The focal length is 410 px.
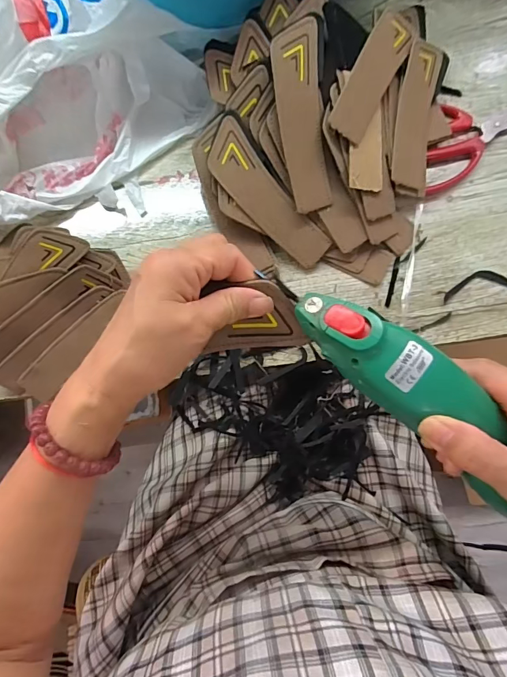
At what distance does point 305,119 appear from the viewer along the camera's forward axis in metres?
0.39

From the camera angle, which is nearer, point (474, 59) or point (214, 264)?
point (214, 264)

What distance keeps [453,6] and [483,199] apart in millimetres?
230

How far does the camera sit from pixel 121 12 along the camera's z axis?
37.8cm

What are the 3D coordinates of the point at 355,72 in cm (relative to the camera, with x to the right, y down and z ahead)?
(8.9, -23.8, 39.6)

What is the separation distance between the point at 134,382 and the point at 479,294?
0.36m

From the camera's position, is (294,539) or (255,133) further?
(255,133)

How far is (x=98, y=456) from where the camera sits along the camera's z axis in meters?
0.23

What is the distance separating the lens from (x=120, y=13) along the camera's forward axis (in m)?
0.38

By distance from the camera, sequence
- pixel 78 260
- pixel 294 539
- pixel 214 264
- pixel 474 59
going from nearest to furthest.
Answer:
pixel 214 264 < pixel 294 539 < pixel 78 260 < pixel 474 59

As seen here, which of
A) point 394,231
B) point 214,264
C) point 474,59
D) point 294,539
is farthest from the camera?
point 474,59

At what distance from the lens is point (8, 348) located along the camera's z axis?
0.38m

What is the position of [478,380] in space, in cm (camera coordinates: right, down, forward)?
(12.6, 2.5, 24.2)

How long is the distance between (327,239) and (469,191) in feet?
0.52

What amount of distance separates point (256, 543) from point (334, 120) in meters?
0.37

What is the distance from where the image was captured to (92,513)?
2.908ft

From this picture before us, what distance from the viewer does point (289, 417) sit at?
1.353 ft

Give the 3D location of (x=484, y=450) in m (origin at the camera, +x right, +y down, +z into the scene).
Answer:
(0.114, 0.057, 0.211)

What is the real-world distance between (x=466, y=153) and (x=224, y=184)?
25.6cm

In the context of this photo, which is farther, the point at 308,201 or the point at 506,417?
the point at 308,201

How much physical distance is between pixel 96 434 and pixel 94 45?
0.36 m

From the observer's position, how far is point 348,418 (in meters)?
0.41

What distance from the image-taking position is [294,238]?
0.42m
